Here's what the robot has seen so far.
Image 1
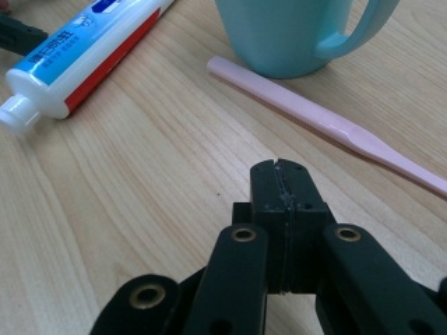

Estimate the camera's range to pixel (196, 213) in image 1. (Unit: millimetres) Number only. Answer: 149
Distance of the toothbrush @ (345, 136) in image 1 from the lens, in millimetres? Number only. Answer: 146
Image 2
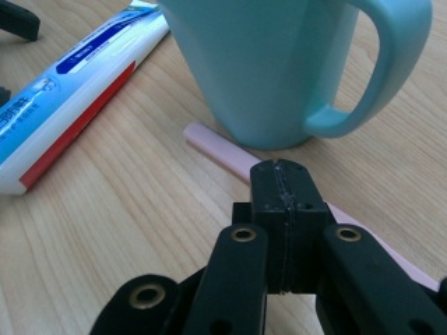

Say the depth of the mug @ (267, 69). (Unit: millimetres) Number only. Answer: 114
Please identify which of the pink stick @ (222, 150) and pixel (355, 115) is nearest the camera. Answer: pixel (355, 115)
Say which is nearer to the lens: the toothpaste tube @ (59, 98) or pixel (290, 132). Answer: pixel (290, 132)
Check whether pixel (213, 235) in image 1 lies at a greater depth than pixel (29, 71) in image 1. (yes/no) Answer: No.
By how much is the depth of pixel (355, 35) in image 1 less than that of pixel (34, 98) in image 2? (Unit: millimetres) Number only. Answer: 49
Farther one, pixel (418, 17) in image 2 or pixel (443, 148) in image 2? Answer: pixel (443, 148) in image 2
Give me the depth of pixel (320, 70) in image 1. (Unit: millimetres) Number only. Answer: 181
